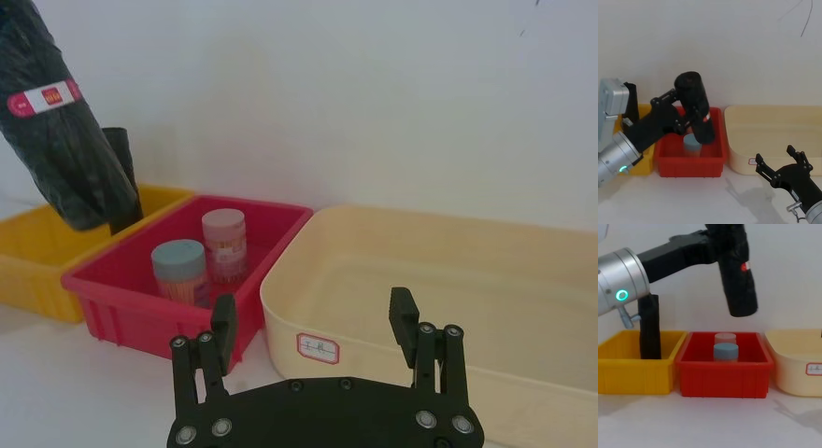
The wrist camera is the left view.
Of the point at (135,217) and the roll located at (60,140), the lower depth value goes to the roll located at (60,140).
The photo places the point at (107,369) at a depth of 32 cm.
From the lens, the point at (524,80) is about 36 cm away.
